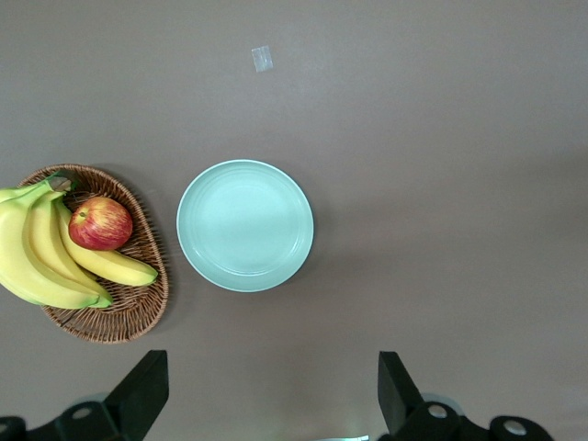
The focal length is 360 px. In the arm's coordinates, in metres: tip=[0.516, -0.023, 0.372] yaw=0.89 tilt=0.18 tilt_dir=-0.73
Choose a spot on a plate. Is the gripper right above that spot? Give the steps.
Plate: pixel (245, 227)
Where the gripper would land: (291, 200)
Offset right in the image ~ -0.070 m
Offset up in the image ~ -0.040 m
Image right, in the arm's axes = (cos(yaw), sin(yaw)) = (cos(0.89), sin(0.89)) = (0.629, 0.777)
Image up, in the arm's axes = (-sin(yaw), cos(yaw)) = (-0.777, 0.629)
Move = offset right * image right + offset up * image up = -0.070 * (0.629, 0.777) + (-0.040) * (-0.777, 0.629) = (-0.013, -0.080) m
Target = tip + move = (0.516, -0.023) + (-0.013, -0.080) = (0.503, -0.103) m
Length of the move = sqrt((-0.013)**2 + (-0.080)**2) = 0.081 m
Lined up (within 0.02 m)? 0.081 >= 0.02, so no
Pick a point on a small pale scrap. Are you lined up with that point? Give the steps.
Small pale scrap: pixel (262, 57)
Where the gripper would land: (291, 200)
Offset right in the image ~ -0.036 m
Offset up in the image ~ 0.196 m
Image right, in the arm's axes = (cos(yaw), sin(yaw)) = (cos(0.89), sin(0.89)) = (0.629, 0.777)
Image up, in the arm's axes = (-sin(yaw), cos(yaw)) = (-0.777, 0.629)
Move = offset right * image right + offset up * image up = -0.036 * (0.629, 0.777) + 0.196 * (-0.777, 0.629) = (-0.175, 0.095) m
Target = tip + move = (0.516, -0.023) + (-0.175, 0.095) = (0.341, 0.072) m
Length of the move = sqrt((-0.175)**2 + 0.095**2) = 0.199 m
Lined up (within 0.02 m)? 0.199 >= 0.02, so no
